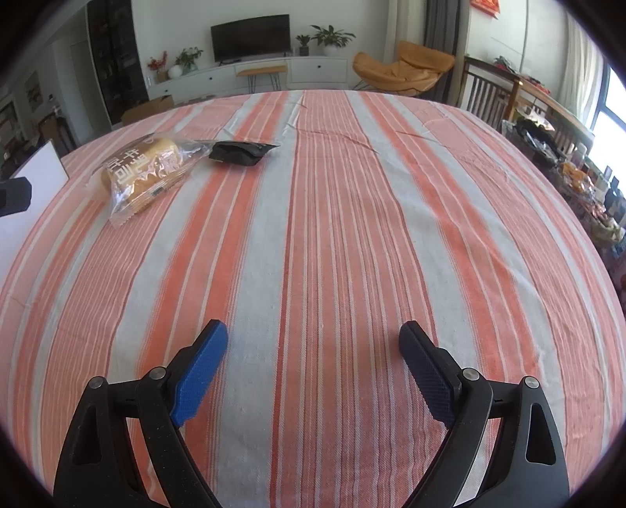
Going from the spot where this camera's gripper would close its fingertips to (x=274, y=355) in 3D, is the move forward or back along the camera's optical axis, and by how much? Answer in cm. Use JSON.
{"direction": "back", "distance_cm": 1.9}

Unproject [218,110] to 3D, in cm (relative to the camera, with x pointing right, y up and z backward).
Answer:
(-16.0, 26.3, -34.6)

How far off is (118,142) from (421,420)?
1.943 ft

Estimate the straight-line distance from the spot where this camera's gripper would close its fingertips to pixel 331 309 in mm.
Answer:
16

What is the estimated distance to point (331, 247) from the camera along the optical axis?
0.491 feet

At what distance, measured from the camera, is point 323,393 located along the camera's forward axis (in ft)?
0.323

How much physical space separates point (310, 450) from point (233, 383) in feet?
0.158

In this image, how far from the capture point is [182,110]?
38.2cm

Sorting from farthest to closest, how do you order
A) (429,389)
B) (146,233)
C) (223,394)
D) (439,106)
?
(439,106)
(146,233)
(223,394)
(429,389)

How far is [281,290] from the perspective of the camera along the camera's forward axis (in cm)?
13.2

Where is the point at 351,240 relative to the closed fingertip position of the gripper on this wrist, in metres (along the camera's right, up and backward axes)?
(0.026, 0.049, -0.024)

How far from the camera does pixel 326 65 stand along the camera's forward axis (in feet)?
6.139

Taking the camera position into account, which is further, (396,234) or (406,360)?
(396,234)

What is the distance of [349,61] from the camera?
182.2 centimetres

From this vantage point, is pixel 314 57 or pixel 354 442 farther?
pixel 314 57

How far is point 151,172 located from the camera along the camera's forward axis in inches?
6.40

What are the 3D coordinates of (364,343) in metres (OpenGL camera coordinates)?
(0.027, -0.041, -0.113)

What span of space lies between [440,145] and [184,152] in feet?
0.956

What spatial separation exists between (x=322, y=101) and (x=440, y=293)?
1.205 ft

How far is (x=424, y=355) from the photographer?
0.268 ft

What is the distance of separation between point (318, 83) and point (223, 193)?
2573 millimetres

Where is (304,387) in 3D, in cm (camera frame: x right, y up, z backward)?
(-0.2, -5.9, -10.0)

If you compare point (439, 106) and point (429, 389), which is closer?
point (429, 389)

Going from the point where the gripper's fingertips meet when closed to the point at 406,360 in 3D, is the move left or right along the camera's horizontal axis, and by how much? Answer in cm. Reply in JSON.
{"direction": "right", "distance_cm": 4.4}

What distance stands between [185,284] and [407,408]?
0.141m

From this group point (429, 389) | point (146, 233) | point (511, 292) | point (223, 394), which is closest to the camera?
point (429, 389)

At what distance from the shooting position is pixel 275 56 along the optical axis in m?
1.889
